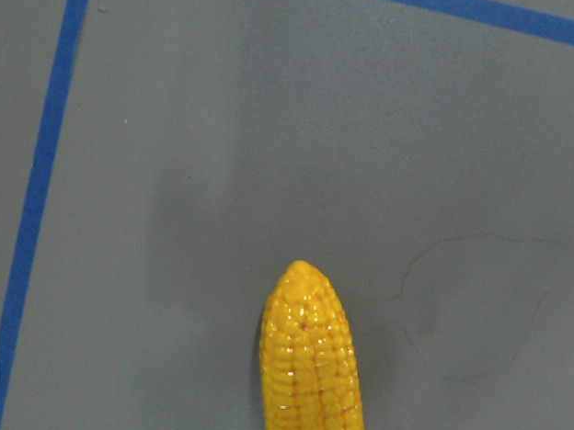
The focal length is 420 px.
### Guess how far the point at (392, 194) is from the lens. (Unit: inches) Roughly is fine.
about 8 inches

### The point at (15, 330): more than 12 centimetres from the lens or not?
yes

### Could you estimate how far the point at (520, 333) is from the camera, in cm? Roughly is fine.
about 19 centimetres

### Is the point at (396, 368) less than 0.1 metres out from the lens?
no

